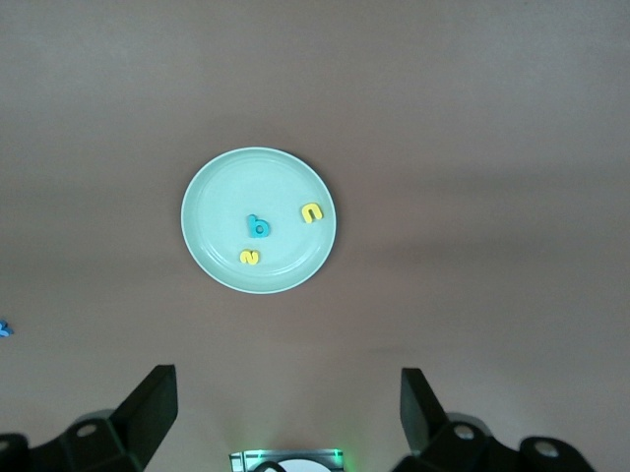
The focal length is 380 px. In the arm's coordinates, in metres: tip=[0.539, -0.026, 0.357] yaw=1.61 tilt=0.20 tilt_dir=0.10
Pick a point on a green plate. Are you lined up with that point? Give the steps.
Green plate: at (212, 192)
Where the gripper would land: (303, 198)
Error right in the image ≈ -0.118 m
Error up in the image ≈ 0.010 m
Image right, in the arm's axes = (cos(yaw), sin(yaw)) = (cos(1.61), sin(1.61)) = (-0.039, 0.999)
Image up, in the arm's axes = (-sin(yaw), cos(yaw)) = (-0.999, -0.039)
Move = error right · image right + error up · image up = -0.118 · (-0.039, 0.999) + 0.010 · (-0.999, -0.039) = (-0.005, -0.118) m
New position = tip + move = (0.539, -0.026) + (-0.005, -0.118) = (0.534, -0.144) m
Length of the move = √((-0.005)² + (-0.118)²) = 0.118 m
Lined up (within 0.02 m)? 0.118 ≥ 0.02, so no
